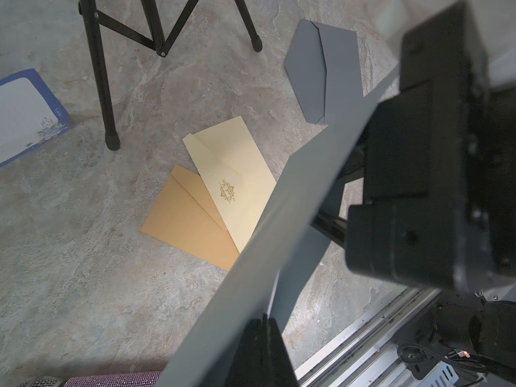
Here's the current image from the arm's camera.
- How much does the wrist need to advance for the fingertips to be even with the cream envelope at (236, 175) in millimeters? Tell me briefly.
- Looks like 273 mm.
- So is the cream envelope at (236, 175) left of the fingers, or right of them? Tell me briefly.
- Left, no doubt.
